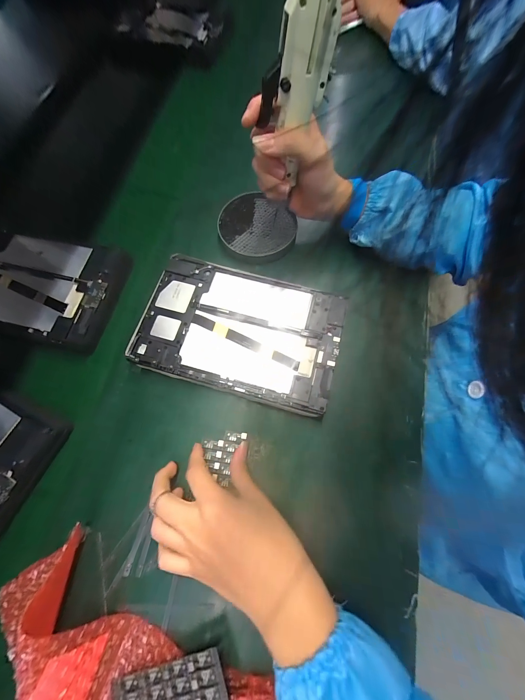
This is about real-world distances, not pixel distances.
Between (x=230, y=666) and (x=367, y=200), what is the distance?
19.67 inches

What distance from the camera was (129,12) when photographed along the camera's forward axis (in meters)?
0.703

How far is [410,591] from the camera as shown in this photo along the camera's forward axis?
0.859ft

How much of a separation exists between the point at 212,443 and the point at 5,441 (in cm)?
23.0

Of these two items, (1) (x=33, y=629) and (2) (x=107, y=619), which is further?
(2) (x=107, y=619)

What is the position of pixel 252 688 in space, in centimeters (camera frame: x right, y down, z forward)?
(-0.9, 30.1, 23.7)

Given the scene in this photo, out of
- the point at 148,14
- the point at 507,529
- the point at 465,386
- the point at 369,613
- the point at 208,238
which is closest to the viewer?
the point at 507,529

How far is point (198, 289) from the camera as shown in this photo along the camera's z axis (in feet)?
1.140

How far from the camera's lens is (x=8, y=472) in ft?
0.938

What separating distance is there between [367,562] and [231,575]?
15.8cm

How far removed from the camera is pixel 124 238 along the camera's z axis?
46.1 centimetres

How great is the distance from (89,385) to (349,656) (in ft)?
1.155

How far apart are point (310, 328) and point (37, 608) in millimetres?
352

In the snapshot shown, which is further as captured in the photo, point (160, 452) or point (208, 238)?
point (208, 238)

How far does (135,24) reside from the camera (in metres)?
0.722

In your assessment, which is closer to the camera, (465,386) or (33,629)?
(33,629)

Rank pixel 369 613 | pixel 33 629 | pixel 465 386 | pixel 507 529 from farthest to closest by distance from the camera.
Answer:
1. pixel 465 386
2. pixel 369 613
3. pixel 507 529
4. pixel 33 629

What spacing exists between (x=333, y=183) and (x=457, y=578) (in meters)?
0.557

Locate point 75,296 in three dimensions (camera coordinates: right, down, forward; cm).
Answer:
(-25.0, -7.2, 35.7)

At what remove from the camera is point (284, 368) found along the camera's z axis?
31.3 cm

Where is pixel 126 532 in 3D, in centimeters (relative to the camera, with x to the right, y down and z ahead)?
(-14.5, 19.4, 28.4)

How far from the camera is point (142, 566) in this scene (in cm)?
27.2

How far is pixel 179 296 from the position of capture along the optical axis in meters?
0.343
